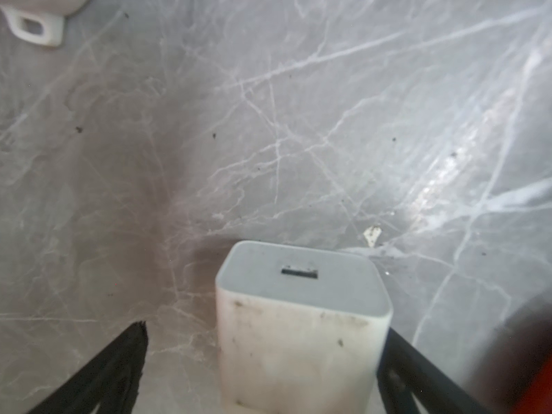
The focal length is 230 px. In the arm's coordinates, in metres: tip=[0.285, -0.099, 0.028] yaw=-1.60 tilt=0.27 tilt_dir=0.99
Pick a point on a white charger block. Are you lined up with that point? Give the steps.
White charger block: pixel (304, 306)
Spot straight below the gripper: (259, 334)
Error right in the image ≈ 0.016 m
Error up in the image ≈ 0.031 m
Image right, in the arm's axes = (cos(yaw), sin(yaw)) = (cos(-1.60), sin(-1.60)) = (-0.029, -1.000)
Image up, in the arm's axes = (-sin(yaw), cos(yaw)) = (1.000, -0.029)
Move = error right × image right + error up × image up = 0.016 × (-0.029, -1.000) + 0.031 × (1.000, -0.029) = (0.031, -0.017) m
Target = tip + move = (0.285, -0.099) + (0.031, -0.017) = (0.316, -0.116) m
Distance to move = √(0.031² + (-0.017)²) = 0.035 m
Lined up (within 0.02 m)? 0.035 ≥ 0.02, so no
